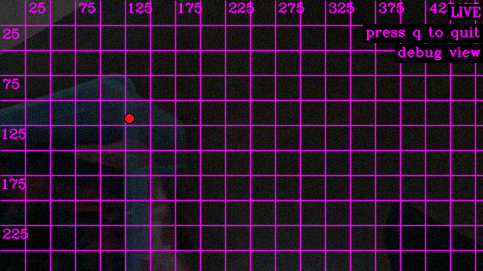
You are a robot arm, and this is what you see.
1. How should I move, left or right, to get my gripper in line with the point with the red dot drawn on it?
Left.
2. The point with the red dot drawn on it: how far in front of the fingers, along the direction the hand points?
Approximately 8.6 inches.
